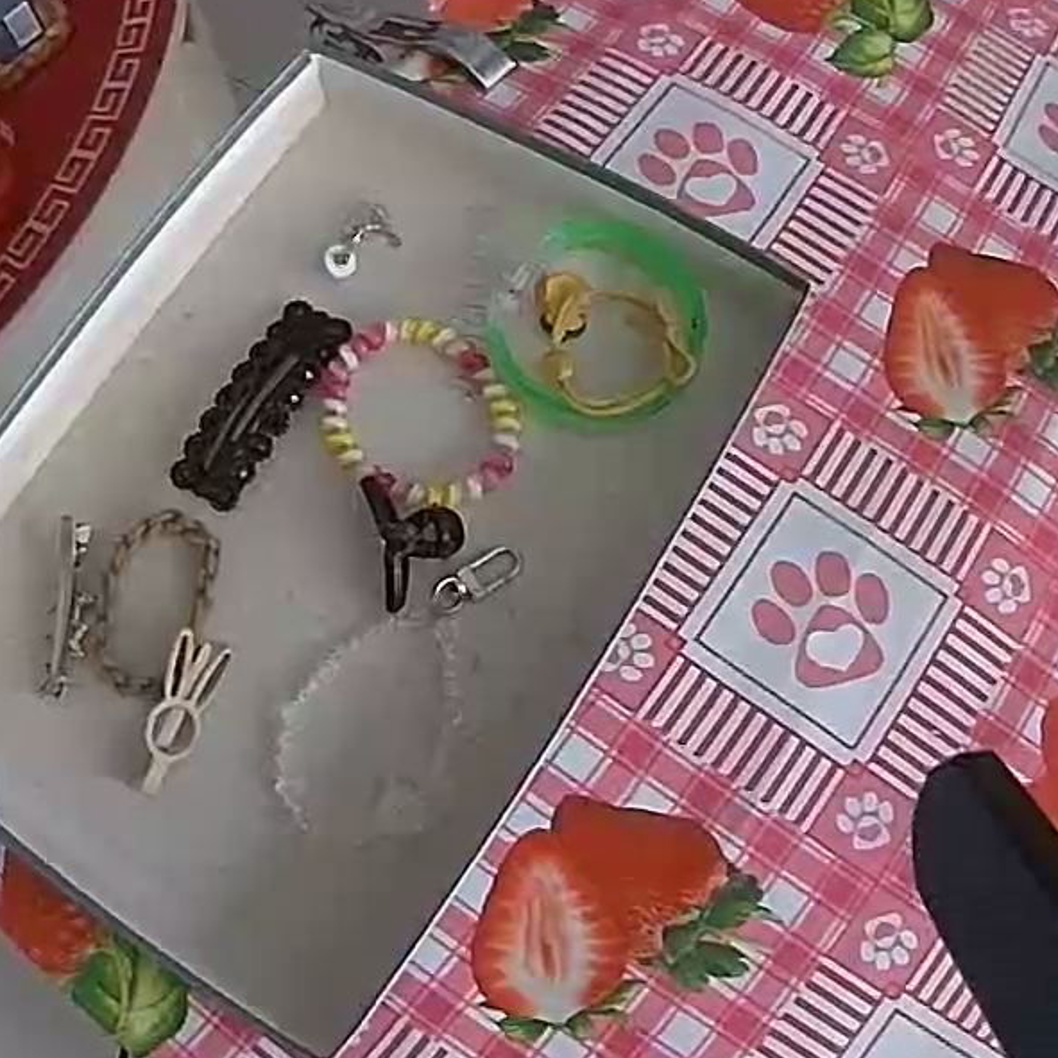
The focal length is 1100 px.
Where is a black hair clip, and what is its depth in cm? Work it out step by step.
Pixel: (281, 366)
Edges: (193, 495), (319, 312)
Size in pixels = sqrt((319 - 193)^2 + (495 - 312)^2) = 222 px
Actual size ≈ 7.8 cm
Distance from the camera = focal length * actual size / size in pixels = 1100 * 7.8 / 222 = 38.6 cm
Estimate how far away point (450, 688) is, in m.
0.34
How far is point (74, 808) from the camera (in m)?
0.34
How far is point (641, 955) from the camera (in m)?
0.31
